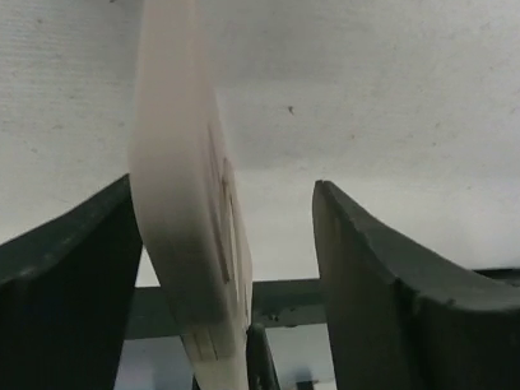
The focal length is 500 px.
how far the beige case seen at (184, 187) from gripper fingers About 6.3 cm
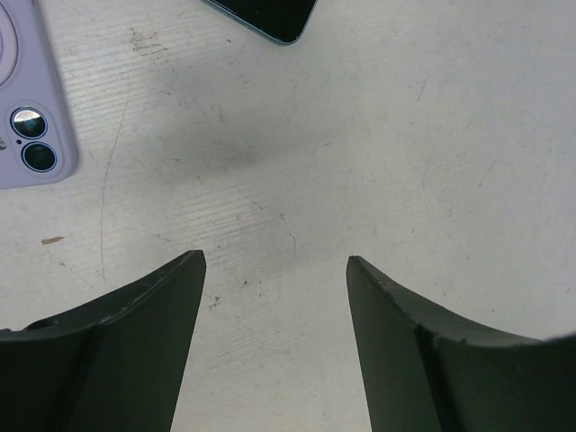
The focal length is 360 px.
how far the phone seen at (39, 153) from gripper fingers About 14.5 cm
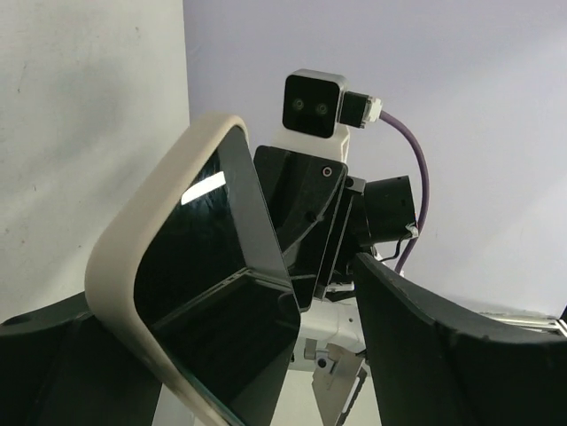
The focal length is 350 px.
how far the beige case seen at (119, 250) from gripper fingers About 8.7 cm
